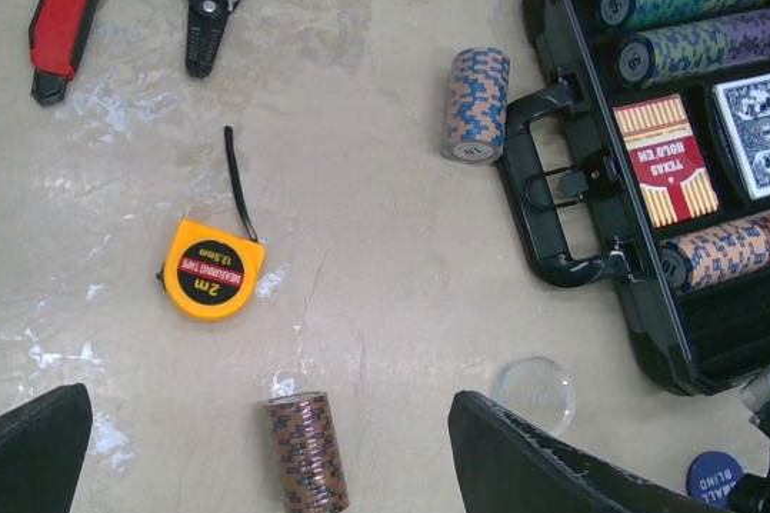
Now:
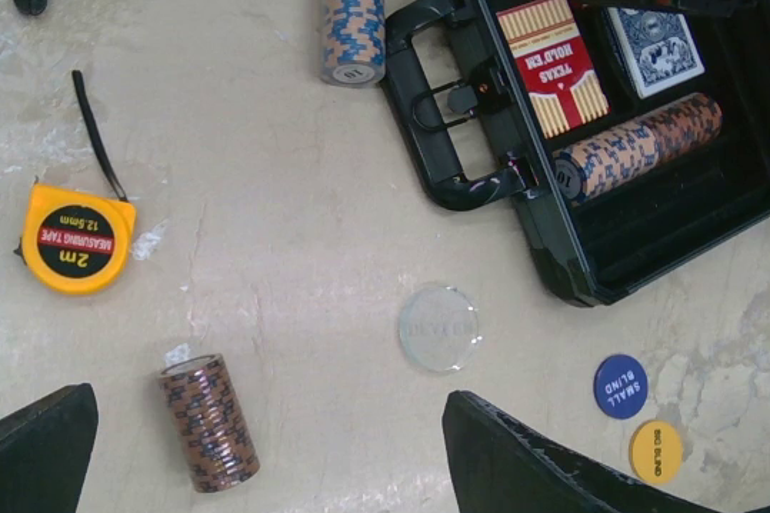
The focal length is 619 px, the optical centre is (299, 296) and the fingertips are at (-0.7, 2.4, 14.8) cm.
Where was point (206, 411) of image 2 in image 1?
[306, 442]
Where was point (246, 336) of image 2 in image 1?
[348, 380]
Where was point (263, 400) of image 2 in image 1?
[356, 443]
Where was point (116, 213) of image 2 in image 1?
[248, 252]
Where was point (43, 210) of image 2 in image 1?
[186, 242]
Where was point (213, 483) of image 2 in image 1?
[305, 511]
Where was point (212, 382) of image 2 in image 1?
[315, 415]
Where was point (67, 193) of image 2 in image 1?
[208, 229]
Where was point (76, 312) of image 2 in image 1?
[199, 336]
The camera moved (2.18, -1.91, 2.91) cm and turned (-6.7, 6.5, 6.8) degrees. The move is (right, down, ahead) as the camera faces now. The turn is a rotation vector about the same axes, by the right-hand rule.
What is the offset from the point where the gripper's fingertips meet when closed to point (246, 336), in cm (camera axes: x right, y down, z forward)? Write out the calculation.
Match in image 1: (348, 380)
Lens distortion: small
Without the rotation = (348, 380) rotated by (6.7, -6.5, -6.8) degrees = (283, 305)
Disparity in x = 283 - 246 = 37 px
Pixels from centre = 283 - 299 = -16 px
Depth = (focal length * move right - pixels from centre * move ahead) / disparity = (619 * 2.18 - (-16) * 2.91) / 37 = (1349.42 - (-46.56)) / 37 = 1395.98 / 37 = 37.7 cm
Right of the camera = (x - centre x) * depth / focal length = (246 - 299) * 37.7 / 619 = -3.2 cm
Down from the camera = (y - centre y) * depth / focal length = (336 - 296) * 37.7 / 619 = 2.4 cm
From the fingertips = (right, down, depth) - fingertips = (-3.2, 2.4, 37.7) - (-0.7, 2.4, 14.8) = (-2.5, 0.0, 22.9) cm
Is that point where the fingertips would close? no
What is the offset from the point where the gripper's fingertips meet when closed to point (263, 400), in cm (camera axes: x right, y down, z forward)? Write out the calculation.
Match in image 1: (356, 443)
Lens distortion: small
Without the rotation = (356, 443) rotated by (6.7, -6.5, -6.8) degrees = (298, 364)
Disparity in y = 364 - 400 = -36 px
Pixels from centre = 364 - 296 = 68 px
Depth = (focal length * move down - pixels from centre * move ahead) / disparity = (619 * (-1.91) - 68 * 2.91) / (-36) = (-1182.29 - 197.88) / (-36) = -1380.17 / (-36) = 38.3 cm
Right of the camera = (x - centre x) * depth / focal length = (263 - 299) * 38.3 / 619 = -2.2 cm
Down from the camera = (y - centre y) * depth / focal length = (400 - 296) * 38.3 / 619 = 6.4 cm
From the fingertips = (right, down, depth) - fingertips = (-2.2, 6.4, 38.3) - (-0.7, 2.4, 14.8) = (-1.5, 4.0, 23.5) cm
Is that point where the fingertips would close? no
